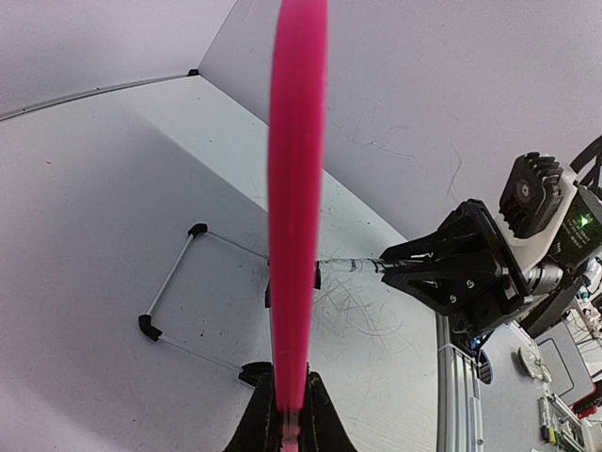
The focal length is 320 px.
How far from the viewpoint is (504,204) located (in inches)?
7.40

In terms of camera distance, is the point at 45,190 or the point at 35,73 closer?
the point at 45,190

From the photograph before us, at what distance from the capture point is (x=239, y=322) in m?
0.315

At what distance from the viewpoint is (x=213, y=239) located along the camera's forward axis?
0.374 meters

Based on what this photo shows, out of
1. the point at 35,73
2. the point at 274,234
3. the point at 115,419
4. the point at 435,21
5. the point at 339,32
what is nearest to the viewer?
the point at 274,234

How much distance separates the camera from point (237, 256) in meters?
0.377

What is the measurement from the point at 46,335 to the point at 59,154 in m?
0.222

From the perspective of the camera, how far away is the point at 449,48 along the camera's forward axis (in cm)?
53.1

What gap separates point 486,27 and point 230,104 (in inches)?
22.48

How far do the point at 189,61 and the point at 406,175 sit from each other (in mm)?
566

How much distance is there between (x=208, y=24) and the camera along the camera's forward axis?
61.3cm

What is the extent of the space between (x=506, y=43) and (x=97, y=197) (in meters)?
0.748

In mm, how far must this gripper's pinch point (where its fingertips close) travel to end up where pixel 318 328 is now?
291

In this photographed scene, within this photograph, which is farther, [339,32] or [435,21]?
[339,32]

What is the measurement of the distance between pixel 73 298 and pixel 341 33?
2.148ft

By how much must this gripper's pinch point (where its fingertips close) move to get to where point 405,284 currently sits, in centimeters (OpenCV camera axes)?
(7.8, -0.7, 11.6)

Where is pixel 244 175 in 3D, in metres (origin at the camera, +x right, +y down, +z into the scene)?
(-0.078, -0.071, 0.504)

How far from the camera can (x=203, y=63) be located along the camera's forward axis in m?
0.714

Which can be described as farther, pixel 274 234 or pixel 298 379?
pixel 298 379

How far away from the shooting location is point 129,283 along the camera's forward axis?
27.0 cm

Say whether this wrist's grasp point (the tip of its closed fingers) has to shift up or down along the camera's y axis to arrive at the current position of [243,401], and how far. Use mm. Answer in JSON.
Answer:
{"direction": "down", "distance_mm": 112}

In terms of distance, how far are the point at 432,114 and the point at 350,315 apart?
0.448m

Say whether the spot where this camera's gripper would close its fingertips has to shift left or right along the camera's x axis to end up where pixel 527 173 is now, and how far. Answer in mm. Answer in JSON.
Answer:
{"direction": "right", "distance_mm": 142}

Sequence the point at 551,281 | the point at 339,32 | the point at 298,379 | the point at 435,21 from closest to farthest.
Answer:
the point at 298,379 < the point at 551,281 < the point at 435,21 < the point at 339,32

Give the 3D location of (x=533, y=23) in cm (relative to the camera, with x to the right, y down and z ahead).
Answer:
(49.1, -40.1, 43.7)

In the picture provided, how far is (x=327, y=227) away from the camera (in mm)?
543

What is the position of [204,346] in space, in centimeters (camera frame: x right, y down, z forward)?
(-8.2, 11.7, 27.5)
